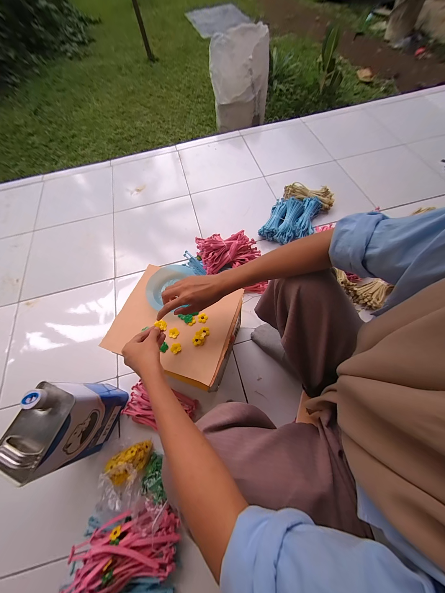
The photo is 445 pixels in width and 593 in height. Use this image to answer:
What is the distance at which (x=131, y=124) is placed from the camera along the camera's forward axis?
5.571ft

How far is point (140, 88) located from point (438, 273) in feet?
9.269

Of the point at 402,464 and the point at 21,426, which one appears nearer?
the point at 402,464

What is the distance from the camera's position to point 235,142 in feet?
3.806

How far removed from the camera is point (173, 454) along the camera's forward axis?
9.21 inches

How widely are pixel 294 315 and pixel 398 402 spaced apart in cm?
21.8

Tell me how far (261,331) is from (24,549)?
32.90 inches

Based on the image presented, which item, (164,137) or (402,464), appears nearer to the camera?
(402,464)

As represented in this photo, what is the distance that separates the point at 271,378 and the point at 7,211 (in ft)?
4.948

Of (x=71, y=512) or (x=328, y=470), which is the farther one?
(x=71, y=512)

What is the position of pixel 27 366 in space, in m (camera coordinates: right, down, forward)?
(-0.714, 0.256, 0.736)

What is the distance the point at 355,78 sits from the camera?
170.2 centimetres

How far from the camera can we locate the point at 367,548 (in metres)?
0.141

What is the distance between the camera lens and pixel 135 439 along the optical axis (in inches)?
23.33

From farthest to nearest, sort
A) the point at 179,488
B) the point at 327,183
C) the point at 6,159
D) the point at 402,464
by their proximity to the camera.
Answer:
1. the point at 6,159
2. the point at 327,183
3. the point at 179,488
4. the point at 402,464

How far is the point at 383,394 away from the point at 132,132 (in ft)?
7.061

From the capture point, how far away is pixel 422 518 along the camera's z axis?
0.413 ft

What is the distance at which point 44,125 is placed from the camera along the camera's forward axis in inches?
66.71

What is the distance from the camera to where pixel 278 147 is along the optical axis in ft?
3.988

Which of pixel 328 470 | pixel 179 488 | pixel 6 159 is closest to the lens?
pixel 179 488

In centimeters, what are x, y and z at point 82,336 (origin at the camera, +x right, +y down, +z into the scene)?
(-61.6, 17.7, 88.5)

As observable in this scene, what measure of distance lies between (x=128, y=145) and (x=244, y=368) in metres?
1.888

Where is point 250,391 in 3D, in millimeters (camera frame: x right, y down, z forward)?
(88, 297, 626)
